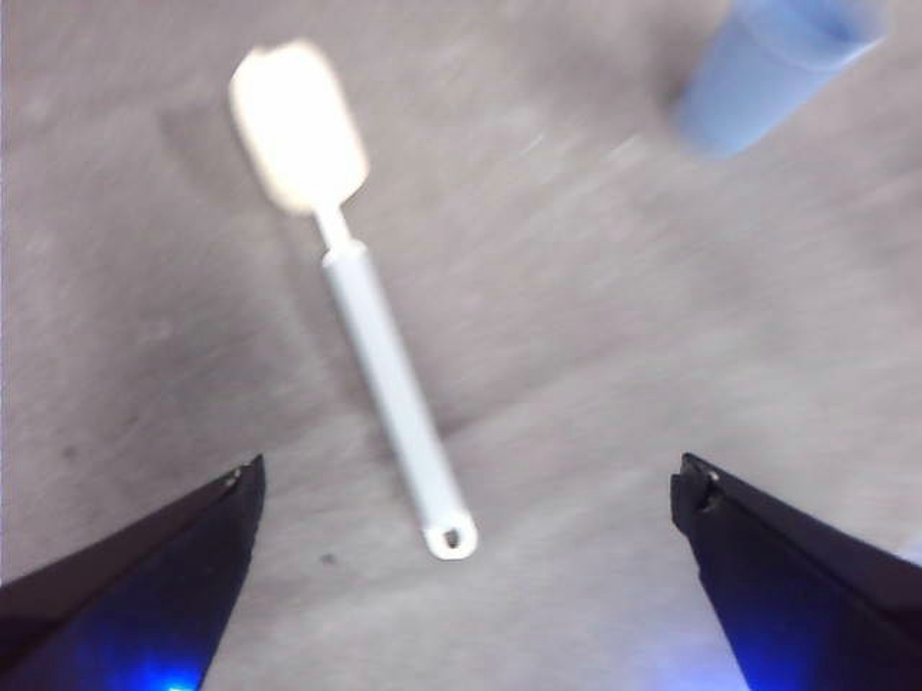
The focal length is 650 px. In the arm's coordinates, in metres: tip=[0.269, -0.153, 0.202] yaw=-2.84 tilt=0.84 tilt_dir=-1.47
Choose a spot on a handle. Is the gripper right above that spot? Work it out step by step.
Handle: at (450, 529)
Where the gripper would land: (385, 586)
Offset right in the picture ≈ 0.029 m
Offset up in the picture ≈ 0.026 m
Picture right, in the arm's axes = (cos(yaw), sin(yaw)) = (cos(-2.84), sin(-2.84)) = (-0.955, -0.297)
Picture up, in the arm's axes = (-sin(yaw), cos(yaw)) = (0.297, -0.955)
Move = offset right * picture right + offset up * picture up = 0.029 * (-0.955, -0.297) + 0.026 * (0.297, -0.955) = (-0.020, -0.033) m
New position = tip + move = (0.269, -0.153) + (-0.020, -0.033) = (0.249, -0.186) m
Distance to move = sqrt((-0.020)^2 + (-0.033)^2) = 0.039 m
Lined up (within 0.02 m)? 0.039 >= 0.02, so no
